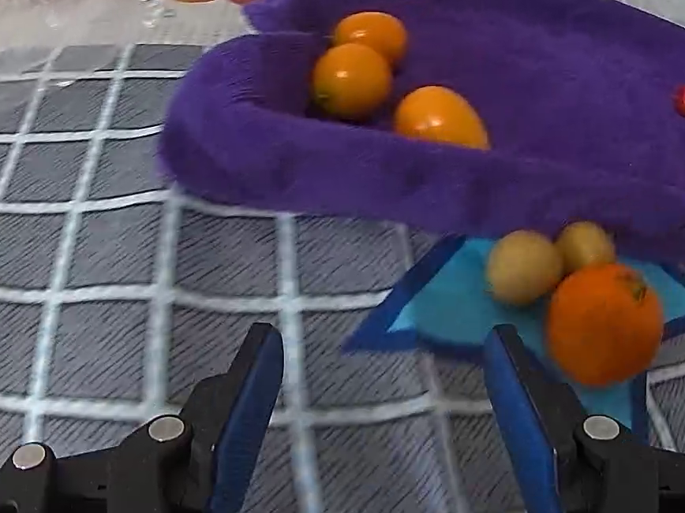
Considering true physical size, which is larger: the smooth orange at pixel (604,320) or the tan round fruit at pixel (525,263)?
The smooth orange

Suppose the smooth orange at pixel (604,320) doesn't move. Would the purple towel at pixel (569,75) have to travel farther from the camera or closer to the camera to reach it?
Closer

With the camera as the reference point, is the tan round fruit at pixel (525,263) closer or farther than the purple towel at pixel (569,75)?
Closer

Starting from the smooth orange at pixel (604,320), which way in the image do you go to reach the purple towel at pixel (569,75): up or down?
Up

